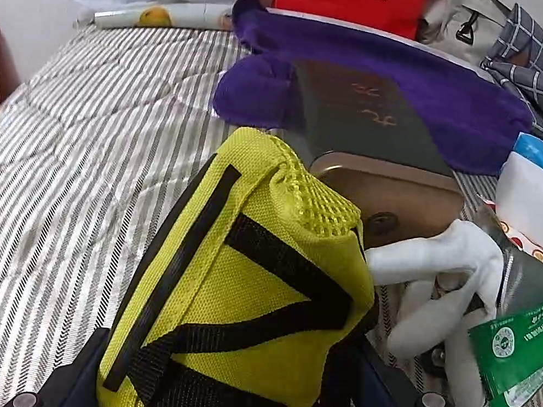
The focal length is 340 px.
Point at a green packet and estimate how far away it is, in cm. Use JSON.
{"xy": [506, 351], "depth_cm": 12.4}
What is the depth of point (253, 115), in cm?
23.8
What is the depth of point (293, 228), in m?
0.09
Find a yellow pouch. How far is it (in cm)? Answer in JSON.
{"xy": [253, 277], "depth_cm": 9.4}
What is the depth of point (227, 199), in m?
0.09
